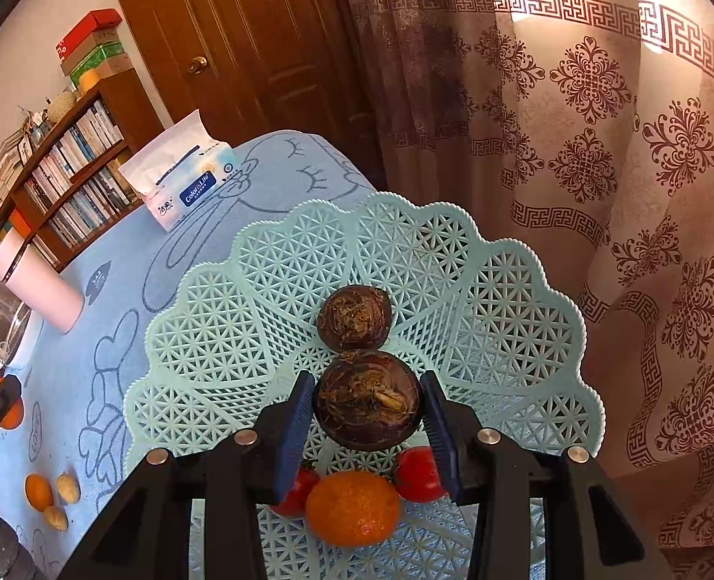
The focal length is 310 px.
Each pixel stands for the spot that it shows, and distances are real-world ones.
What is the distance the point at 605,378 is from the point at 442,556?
1.851ft

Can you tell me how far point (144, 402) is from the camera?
12.3 centimetres

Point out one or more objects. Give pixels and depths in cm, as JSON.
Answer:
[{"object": "dark bulb", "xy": [368, 400], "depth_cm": 9.8}]

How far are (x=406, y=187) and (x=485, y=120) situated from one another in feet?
1.12

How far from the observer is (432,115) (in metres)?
0.67

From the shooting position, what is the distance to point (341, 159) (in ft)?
1.11

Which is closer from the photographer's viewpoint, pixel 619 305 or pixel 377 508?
pixel 377 508

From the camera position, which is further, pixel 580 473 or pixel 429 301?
pixel 429 301

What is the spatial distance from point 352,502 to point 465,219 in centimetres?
13.7

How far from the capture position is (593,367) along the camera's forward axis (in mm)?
448

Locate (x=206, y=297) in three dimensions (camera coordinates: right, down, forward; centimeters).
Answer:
(-8.8, 0.4, 16.4)

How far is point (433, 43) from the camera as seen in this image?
1.748ft

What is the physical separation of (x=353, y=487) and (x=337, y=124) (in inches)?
48.07

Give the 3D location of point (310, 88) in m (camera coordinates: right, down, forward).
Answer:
(-0.179, -0.756, 0.955)

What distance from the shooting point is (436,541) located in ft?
0.29

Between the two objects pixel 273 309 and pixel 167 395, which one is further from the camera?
pixel 273 309

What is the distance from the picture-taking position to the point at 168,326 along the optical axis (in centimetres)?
14.8

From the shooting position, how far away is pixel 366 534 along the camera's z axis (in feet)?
0.28
